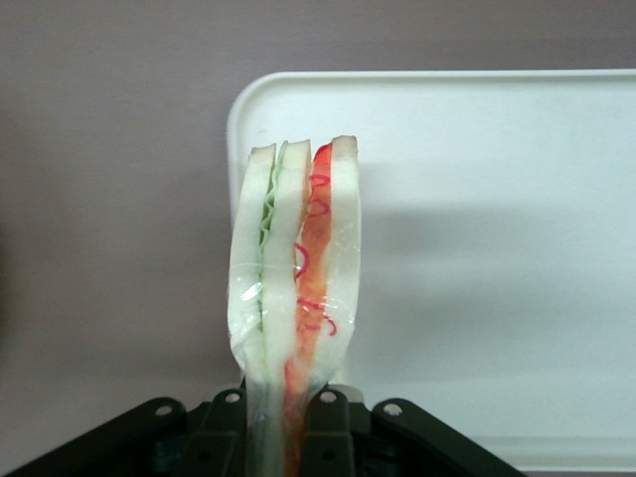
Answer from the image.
Operator: Given the tray located at (497, 229) and the sandwich located at (295, 269), return the one farther from the camera.
Robot: the tray
Operator: I'd like the distance from the camera to the spot at pixel (477, 373). Round it.
Robot: 27 cm
Operator: Farther one, the spot at pixel (551, 318) or the spot at pixel (507, 21)?
Robot: the spot at pixel (551, 318)
